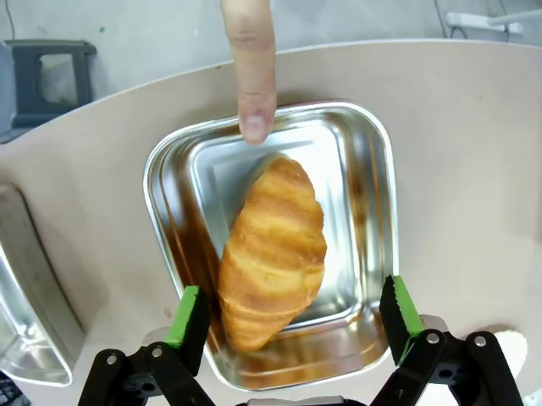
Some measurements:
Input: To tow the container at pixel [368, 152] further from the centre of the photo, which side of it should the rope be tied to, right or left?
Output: right
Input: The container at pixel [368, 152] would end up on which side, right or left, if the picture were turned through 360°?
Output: right
